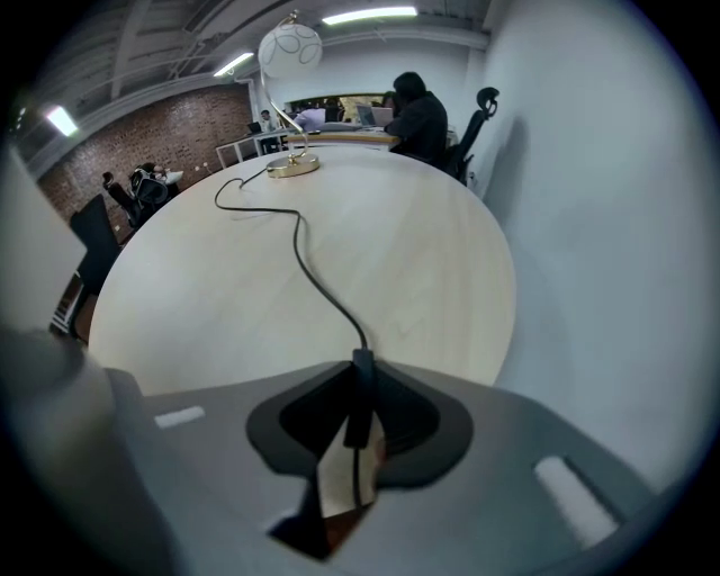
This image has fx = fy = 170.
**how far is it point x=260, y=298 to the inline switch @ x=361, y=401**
13.2 cm

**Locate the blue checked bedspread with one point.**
not found

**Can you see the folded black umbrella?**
no

